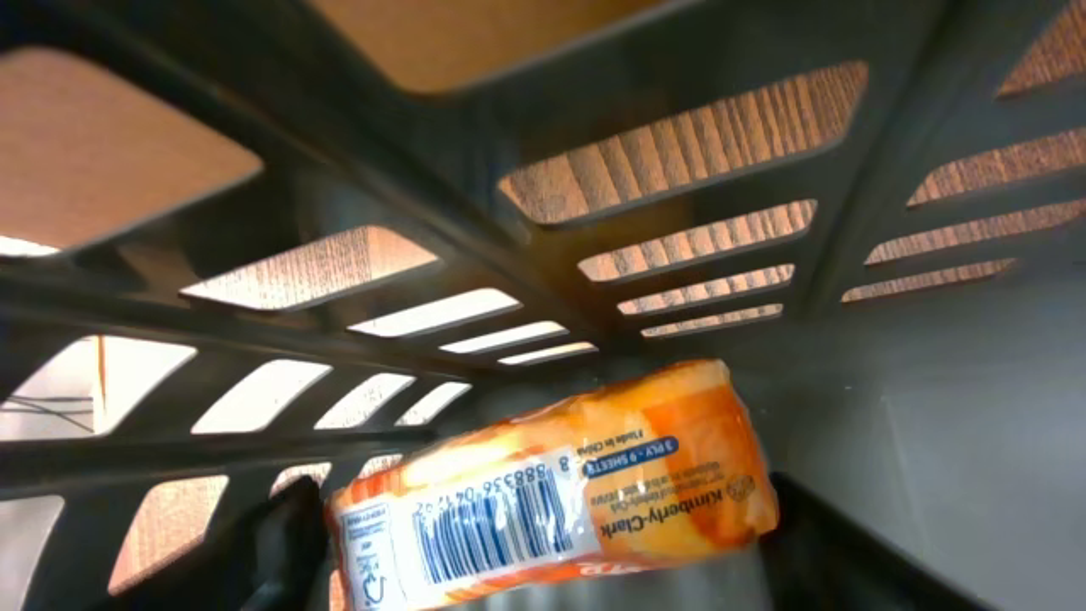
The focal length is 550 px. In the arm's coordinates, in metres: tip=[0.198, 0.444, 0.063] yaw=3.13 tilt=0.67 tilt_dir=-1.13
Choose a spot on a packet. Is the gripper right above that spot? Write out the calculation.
Packet: pixel (608, 484)
Spot straight below the gripper: (538, 501)
Offset right in the image ≈ 0.015 m
Offset up in the image ≈ 0.006 m
Image right, in the arm's axes = (cos(yaw), sin(yaw)) = (cos(3.13), sin(3.13)) = (-1.000, 0.012)
Image up, in the arm's axes = (-sin(yaw), cos(yaw)) = (-0.012, -1.000)
Move = offset right × image right + offset up × image up = 0.015 × (-1.000, 0.012) + 0.006 × (-0.012, -1.000) = (-0.015, -0.006) m
Target = tip + move = (0.198, 0.444) + (-0.015, -0.006) = (0.183, 0.438) m
Distance to move = √((-0.015)² + (-0.006)²) = 0.016 m
Lined up (within 0.02 m)? 0.016 < 0.02, so yes
